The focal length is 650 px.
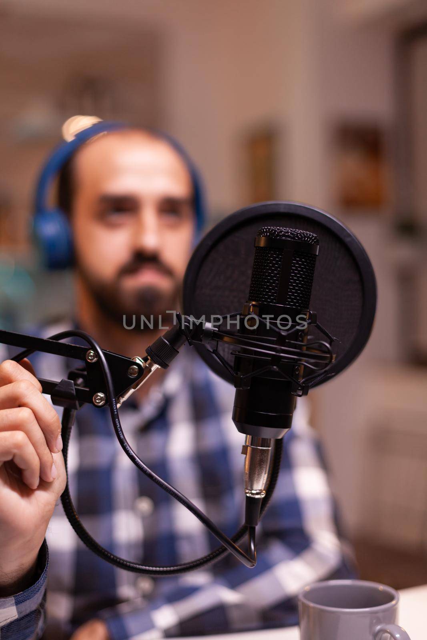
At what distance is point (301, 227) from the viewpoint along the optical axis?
0.46 meters

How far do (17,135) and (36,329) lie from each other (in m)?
2.50

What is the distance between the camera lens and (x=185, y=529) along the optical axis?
953 mm

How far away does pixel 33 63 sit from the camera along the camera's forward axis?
3000 millimetres

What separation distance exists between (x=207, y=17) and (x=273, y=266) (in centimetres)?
276

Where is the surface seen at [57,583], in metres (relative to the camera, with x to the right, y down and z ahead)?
(-0.21, 0.35, 0.87)

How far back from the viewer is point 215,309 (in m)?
0.49

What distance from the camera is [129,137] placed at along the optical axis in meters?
0.98

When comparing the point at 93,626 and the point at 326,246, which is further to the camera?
the point at 93,626

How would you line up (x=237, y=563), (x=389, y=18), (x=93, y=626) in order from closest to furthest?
(x=93, y=626) → (x=237, y=563) → (x=389, y=18)

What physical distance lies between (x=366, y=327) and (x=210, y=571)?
59cm

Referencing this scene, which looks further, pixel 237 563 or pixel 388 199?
pixel 388 199

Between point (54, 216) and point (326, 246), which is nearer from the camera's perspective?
point (326, 246)

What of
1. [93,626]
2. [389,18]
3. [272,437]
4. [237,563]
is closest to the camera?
[272,437]

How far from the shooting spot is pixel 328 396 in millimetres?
2508

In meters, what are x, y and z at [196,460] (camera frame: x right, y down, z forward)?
(-0.03, 0.22, 1.01)

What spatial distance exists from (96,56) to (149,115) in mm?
366

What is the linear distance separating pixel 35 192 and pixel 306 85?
1.66 m

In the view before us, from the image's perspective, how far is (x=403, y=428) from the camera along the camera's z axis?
227cm

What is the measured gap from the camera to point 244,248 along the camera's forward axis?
0.48 meters

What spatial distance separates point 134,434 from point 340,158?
1.84m

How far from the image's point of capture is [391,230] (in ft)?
8.52

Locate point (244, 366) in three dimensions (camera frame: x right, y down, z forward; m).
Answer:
(0.02, 0.03, 0.41)
